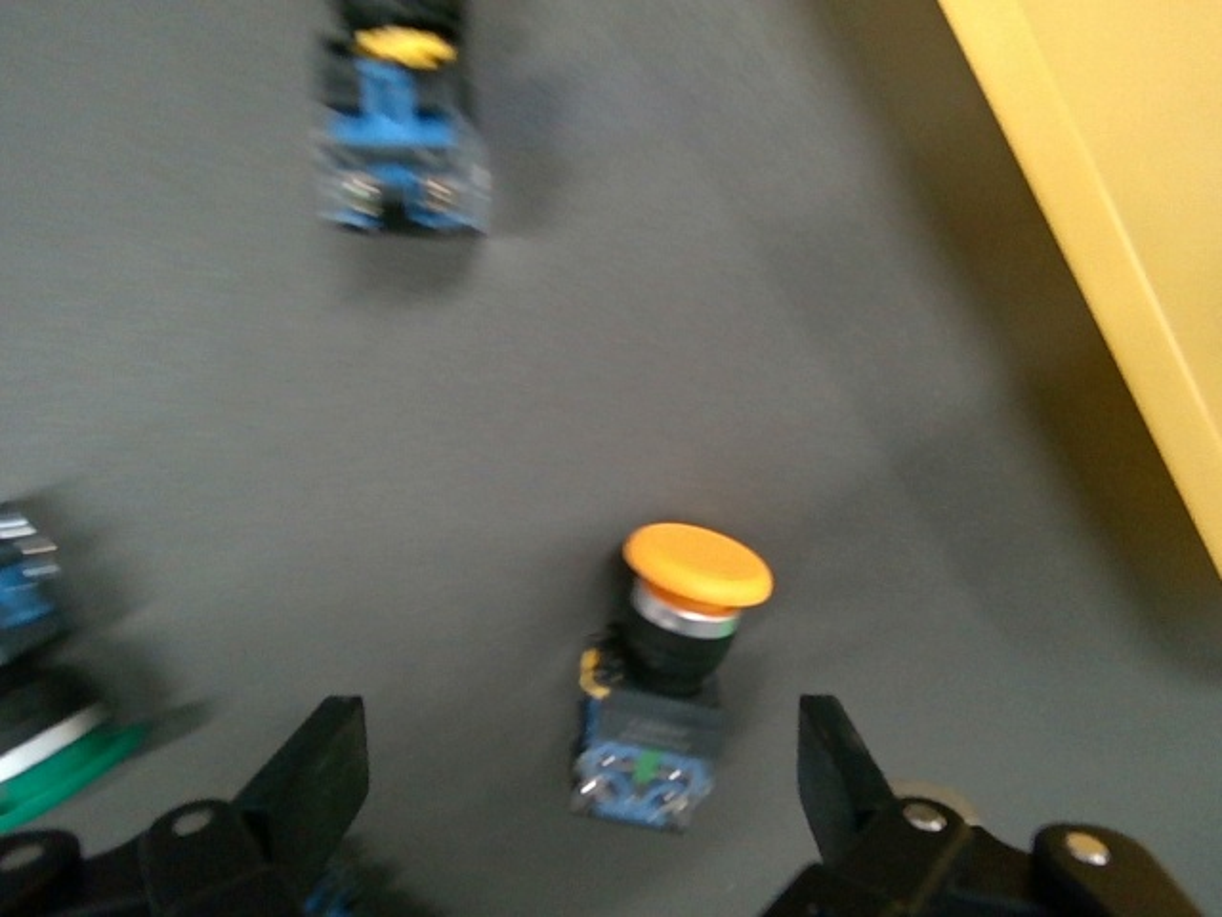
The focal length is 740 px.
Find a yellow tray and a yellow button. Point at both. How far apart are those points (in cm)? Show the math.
Yellow tray: pixel (1100, 86), depth ≈ 18.7 cm
Yellow button: pixel (697, 568), depth ≈ 18.7 cm
Gap across the image ≈ 16.1 cm
Depth gap = 18.7 − 18.7 = 0.0 cm
Total distance = √(gap across the image² + depth gap²) = √(16.1² + 0.0²) = 16.1 cm
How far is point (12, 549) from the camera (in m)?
0.193
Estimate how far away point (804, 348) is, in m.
0.202
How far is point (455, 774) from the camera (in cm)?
22.5
